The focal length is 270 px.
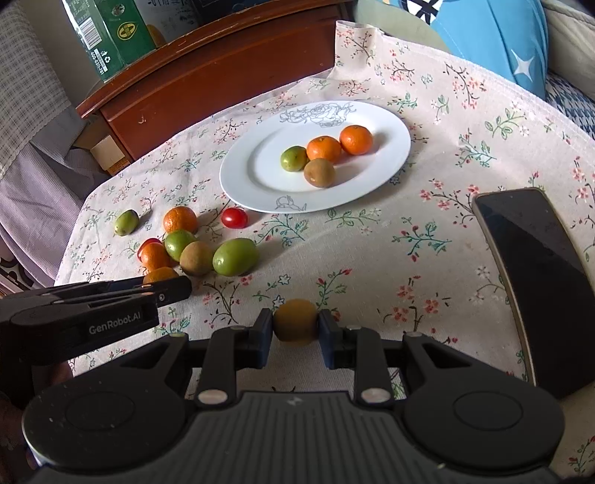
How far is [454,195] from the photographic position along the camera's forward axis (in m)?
0.199

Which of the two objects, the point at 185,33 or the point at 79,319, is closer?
the point at 79,319

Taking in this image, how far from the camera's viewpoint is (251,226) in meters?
0.242

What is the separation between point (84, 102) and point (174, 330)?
41.1 cm

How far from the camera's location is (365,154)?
9.94 inches

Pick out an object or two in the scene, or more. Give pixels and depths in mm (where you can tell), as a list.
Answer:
- dark phone [536,268]
- small yellow-brown fruit [295,322]: 133 mm
- green carton [104,35]
- plate [391,164]: 224 mm
- wooden cabinet [222,70]: 359 mm

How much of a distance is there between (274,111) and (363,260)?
0.276 m

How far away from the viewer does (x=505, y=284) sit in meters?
0.140

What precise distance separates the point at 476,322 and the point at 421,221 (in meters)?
0.088

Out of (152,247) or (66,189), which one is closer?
(152,247)

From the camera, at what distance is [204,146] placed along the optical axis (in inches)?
14.73

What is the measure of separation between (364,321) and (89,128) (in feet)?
2.657

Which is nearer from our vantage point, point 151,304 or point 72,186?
point 151,304

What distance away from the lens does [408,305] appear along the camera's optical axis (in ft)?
0.519

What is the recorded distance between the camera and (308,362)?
0.515ft

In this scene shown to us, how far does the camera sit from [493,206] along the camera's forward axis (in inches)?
6.62

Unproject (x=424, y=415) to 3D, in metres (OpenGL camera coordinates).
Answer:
(0.028, -0.036, -0.047)

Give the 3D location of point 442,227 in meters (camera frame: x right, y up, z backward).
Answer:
(0.111, 0.017, -0.185)
